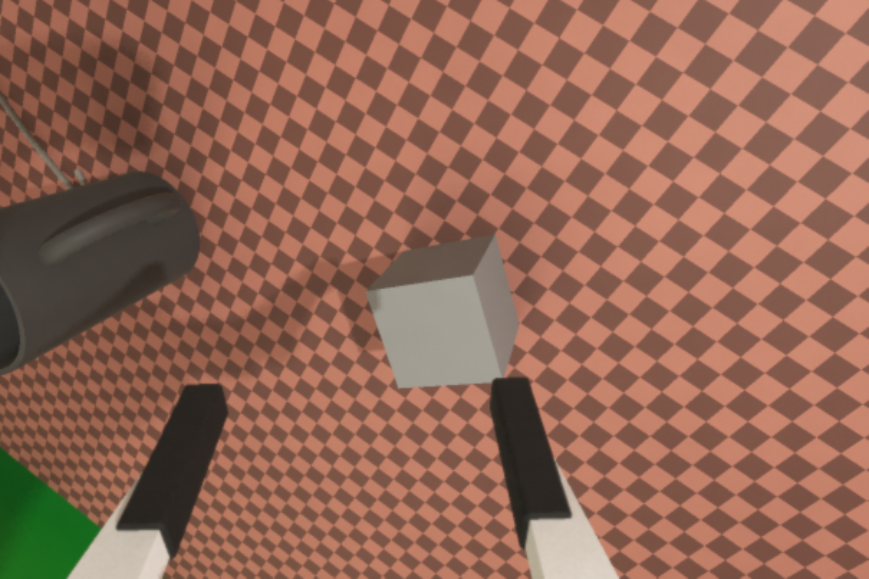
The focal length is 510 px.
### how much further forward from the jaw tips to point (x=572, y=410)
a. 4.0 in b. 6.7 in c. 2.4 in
a

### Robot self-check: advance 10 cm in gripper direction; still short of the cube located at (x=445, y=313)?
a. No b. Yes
a

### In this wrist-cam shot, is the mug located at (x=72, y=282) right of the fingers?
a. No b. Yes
a

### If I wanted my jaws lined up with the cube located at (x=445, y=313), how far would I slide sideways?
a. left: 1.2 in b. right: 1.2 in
b

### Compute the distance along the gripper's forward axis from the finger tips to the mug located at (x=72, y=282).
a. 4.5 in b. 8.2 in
a

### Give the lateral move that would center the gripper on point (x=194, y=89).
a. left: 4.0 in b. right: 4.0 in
a

